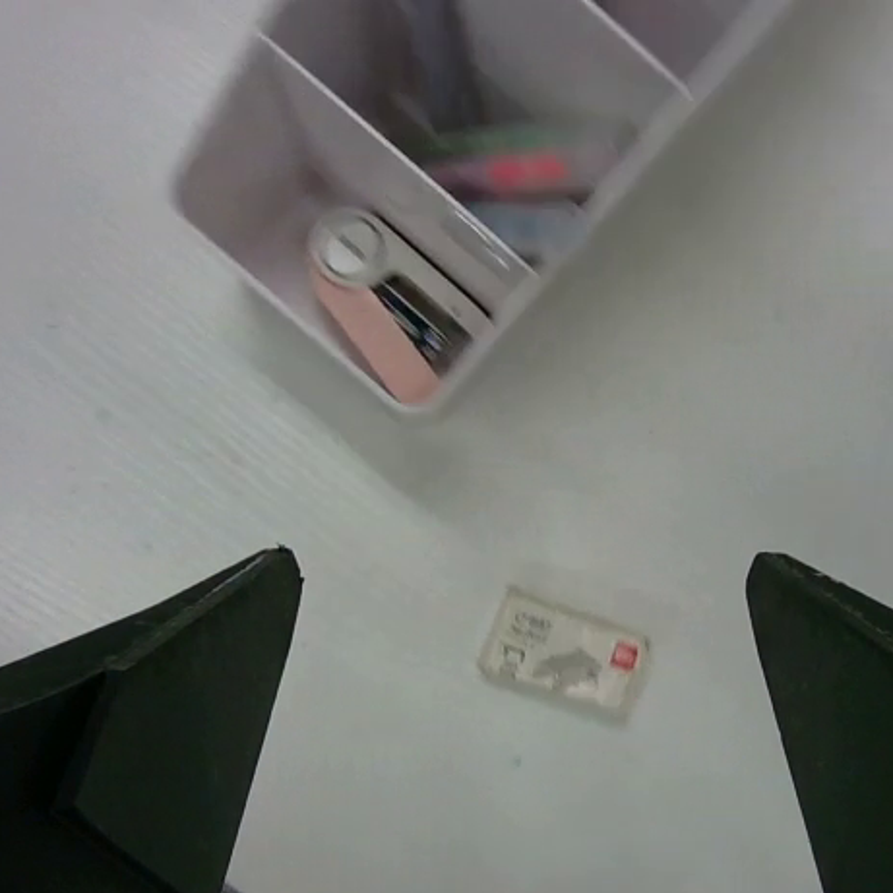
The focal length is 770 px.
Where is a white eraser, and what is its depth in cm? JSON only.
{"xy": [549, 649], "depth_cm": 26.5}
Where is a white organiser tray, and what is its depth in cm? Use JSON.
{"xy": [295, 146], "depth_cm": 23.8}
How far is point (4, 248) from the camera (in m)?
0.265
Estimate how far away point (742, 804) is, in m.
0.285
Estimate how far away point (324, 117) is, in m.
0.202
